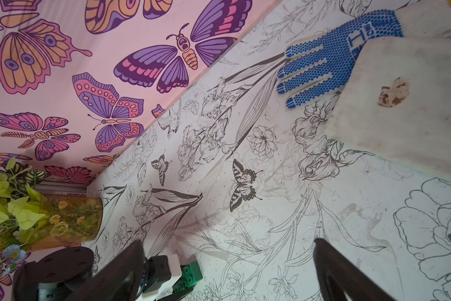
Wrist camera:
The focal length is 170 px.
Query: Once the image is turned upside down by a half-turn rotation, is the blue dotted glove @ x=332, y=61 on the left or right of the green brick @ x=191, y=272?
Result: left
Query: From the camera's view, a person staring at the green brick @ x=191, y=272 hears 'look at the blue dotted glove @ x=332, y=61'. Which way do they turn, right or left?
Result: right
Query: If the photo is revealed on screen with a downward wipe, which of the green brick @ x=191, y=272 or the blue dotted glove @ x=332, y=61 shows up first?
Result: the blue dotted glove
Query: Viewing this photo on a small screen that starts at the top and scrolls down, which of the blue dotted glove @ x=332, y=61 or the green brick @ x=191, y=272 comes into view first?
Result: the blue dotted glove
